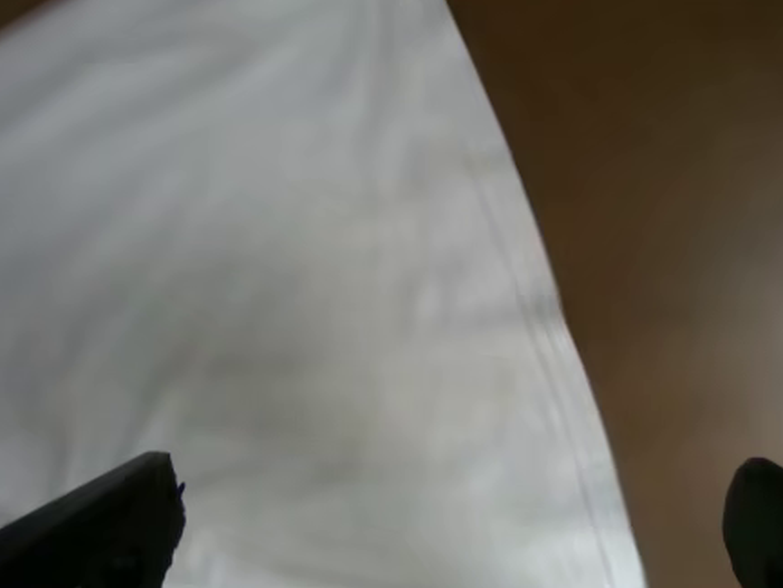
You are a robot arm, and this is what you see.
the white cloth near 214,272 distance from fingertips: 278 mm
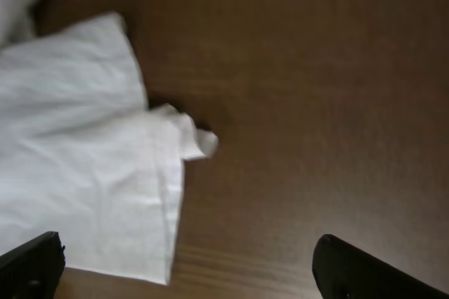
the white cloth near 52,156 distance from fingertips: 208 mm
